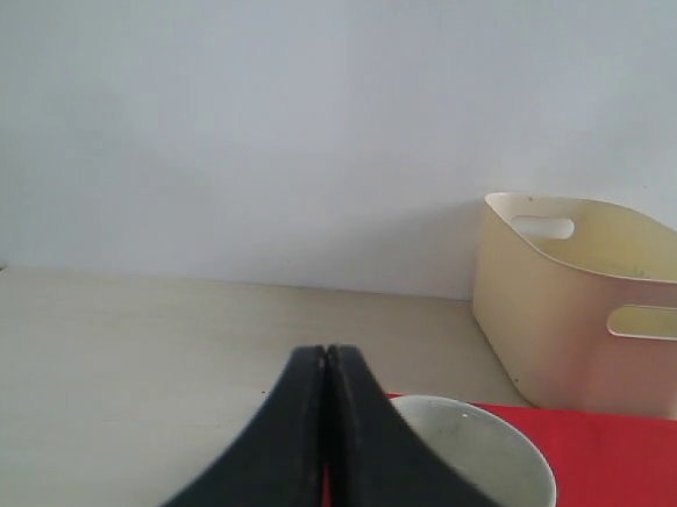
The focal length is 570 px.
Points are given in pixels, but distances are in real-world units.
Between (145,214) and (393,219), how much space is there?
296mm

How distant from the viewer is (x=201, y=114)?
24.85 inches

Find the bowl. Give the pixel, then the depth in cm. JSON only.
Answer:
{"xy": [477, 465], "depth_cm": 38.1}

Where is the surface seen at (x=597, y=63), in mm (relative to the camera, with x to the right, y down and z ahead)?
(275, -203, 617)

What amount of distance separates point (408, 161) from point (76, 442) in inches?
17.16

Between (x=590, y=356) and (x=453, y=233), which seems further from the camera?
(x=453, y=233)

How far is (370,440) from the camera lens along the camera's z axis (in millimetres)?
81

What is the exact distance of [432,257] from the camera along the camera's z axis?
70.9 cm

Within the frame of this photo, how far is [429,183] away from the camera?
66.9 cm

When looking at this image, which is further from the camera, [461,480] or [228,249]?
[228,249]

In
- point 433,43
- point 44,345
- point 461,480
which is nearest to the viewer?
point 461,480

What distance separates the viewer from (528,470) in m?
0.350

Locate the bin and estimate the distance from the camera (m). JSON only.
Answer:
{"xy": [588, 301], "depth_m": 0.472}

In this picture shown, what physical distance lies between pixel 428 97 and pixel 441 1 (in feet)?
0.316

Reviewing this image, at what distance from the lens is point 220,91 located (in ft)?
2.036

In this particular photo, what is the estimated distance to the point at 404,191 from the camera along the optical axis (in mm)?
674

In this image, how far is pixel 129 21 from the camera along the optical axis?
1.925ft

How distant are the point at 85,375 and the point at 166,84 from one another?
0.313 m

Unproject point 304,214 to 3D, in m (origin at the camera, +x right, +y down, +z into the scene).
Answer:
(-0.041, -0.047, 0.683)
